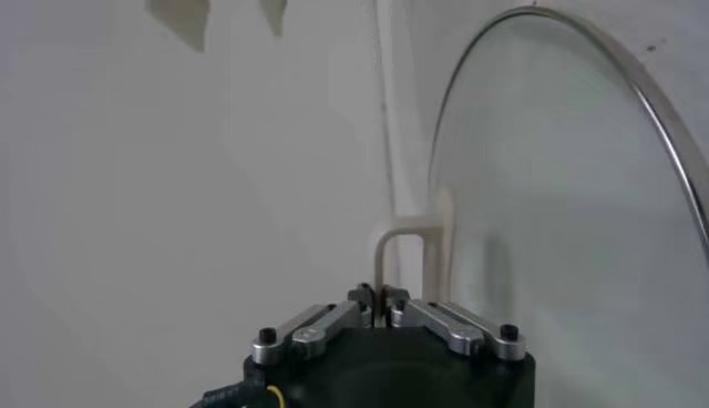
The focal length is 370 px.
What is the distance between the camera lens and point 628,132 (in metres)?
0.13

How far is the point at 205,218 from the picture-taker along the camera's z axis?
57.7cm

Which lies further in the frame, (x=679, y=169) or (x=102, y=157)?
(x=102, y=157)

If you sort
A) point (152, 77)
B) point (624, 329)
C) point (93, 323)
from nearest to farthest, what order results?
1. point (624, 329)
2. point (152, 77)
3. point (93, 323)

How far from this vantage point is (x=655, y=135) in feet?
0.38

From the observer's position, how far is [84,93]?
1.756 ft

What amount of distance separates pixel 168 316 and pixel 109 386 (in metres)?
0.16

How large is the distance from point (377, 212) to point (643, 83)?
1.587ft

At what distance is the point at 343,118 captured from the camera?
57.0 cm

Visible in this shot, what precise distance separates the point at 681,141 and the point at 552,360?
0.13 metres

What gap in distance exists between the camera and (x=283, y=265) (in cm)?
59.7

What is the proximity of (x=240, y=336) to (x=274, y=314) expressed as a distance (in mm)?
68

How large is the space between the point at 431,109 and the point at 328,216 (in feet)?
0.98

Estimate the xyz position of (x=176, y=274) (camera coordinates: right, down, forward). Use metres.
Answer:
(-0.294, 0.108, 0.586)

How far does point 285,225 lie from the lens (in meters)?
0.59

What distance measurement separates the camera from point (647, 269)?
125 millimetres

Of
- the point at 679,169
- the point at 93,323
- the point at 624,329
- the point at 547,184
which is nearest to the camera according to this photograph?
the point at 679,169

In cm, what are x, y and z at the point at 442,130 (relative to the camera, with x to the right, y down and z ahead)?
(7.1, -6.5, 30.7)

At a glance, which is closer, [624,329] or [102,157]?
[624,329]

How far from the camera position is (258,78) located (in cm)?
55.2

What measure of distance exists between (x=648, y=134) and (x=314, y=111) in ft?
1.61

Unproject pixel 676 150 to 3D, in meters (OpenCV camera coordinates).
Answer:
(0.098, -0.017, 0.110)

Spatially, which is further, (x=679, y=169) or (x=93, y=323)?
(x=93, y=323)
